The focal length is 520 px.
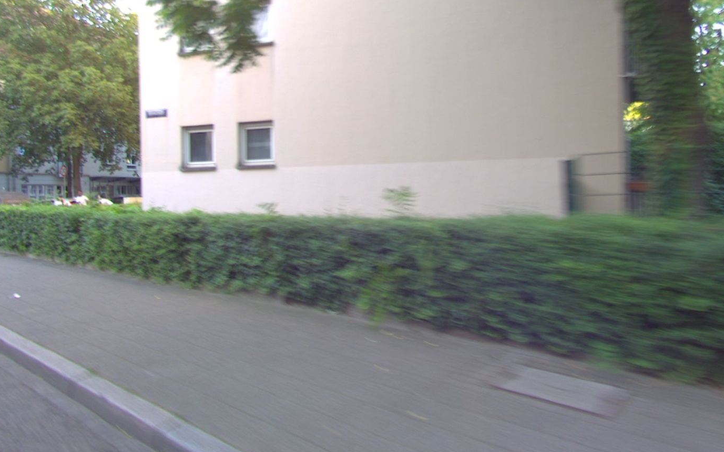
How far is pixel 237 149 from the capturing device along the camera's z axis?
12221 millimetres

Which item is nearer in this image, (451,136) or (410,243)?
(410,243)

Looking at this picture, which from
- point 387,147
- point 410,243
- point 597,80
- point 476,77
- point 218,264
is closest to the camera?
point 410,243

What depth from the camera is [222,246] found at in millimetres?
7447

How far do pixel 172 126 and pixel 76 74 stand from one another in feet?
45.7

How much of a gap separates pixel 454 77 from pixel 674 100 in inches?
198

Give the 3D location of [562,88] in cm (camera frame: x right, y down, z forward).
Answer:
(383, -254, 983)

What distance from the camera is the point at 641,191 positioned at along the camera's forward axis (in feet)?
32.1

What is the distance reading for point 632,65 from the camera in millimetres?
9714

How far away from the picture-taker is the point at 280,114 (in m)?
11.8

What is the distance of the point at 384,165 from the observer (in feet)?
36.3

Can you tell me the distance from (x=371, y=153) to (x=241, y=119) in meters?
3.34

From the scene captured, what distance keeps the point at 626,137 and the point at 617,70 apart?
1.24 metres

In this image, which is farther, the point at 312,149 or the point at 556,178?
the point at 312,149

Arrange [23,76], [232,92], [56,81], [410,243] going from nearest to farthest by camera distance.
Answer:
[410,243] < [232,92] < [56,81] < [23,76]

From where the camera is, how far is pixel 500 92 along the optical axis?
1016cm

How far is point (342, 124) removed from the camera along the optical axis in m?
11.3

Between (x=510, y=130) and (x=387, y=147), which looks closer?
(x=510, y=130)

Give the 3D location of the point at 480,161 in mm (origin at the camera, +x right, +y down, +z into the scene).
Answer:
(2366, -1264, 10411)

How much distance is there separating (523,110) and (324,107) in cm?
423

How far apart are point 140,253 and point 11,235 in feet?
23.8

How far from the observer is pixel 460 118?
34.4 ft

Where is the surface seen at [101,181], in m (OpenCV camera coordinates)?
(-24.25, -4.06, 48.85)
